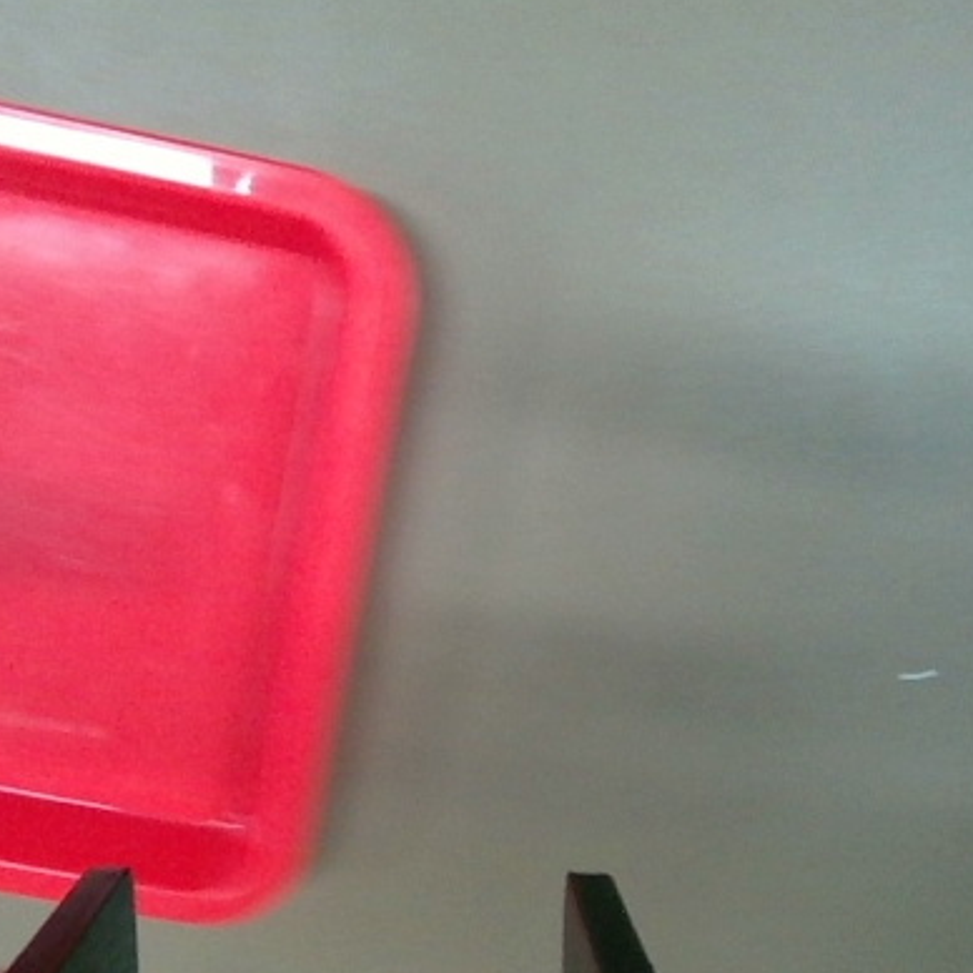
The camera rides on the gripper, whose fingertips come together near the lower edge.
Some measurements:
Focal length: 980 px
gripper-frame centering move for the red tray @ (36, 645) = 12.7 cm left / 2.2 cm up.
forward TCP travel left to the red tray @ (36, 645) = 19.4 cm.
